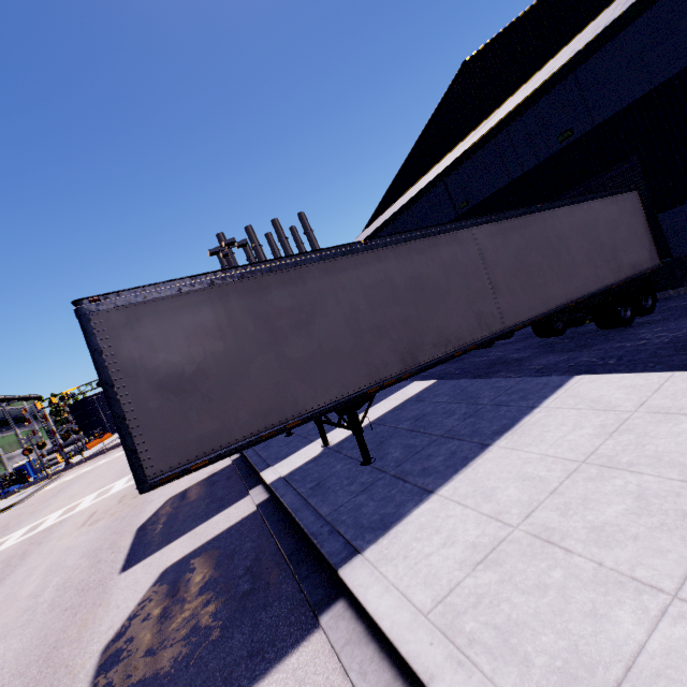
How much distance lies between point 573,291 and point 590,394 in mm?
4905

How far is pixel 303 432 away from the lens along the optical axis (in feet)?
34.8

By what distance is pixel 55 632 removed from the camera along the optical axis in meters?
5.81

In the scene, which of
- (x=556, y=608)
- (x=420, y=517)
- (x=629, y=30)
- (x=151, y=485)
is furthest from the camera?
(x=629, y=30)

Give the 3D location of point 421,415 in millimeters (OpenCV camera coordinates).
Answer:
(1730, 1611, 7637)

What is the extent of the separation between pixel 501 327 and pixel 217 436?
6459mm

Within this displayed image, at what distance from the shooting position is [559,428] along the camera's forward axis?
4.84m

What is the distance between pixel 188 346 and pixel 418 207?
57.1 feet

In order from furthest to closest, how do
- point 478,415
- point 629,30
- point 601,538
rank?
1. point 629,30
2. point 478,415
3. point 601,538

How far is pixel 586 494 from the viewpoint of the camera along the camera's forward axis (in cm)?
349

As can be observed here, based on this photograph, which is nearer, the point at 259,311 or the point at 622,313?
the point at 259,311

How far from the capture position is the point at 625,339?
902 centimetres

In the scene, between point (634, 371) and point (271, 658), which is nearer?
point (271, 658)

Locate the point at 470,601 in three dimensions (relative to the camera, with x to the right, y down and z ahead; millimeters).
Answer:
(1073, 2177, 2896)

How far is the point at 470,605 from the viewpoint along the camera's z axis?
286 centimetres

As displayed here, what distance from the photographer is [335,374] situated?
6164 millimetres

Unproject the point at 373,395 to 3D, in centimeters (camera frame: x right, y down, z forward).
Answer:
(56, 100, 657)

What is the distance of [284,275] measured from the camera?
6008 mm

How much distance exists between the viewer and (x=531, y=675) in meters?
2.22

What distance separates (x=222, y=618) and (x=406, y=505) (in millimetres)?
2754

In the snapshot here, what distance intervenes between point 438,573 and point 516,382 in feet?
16.1

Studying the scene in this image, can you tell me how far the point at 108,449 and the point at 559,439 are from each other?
47.9m

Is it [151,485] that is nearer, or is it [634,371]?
[151,485]
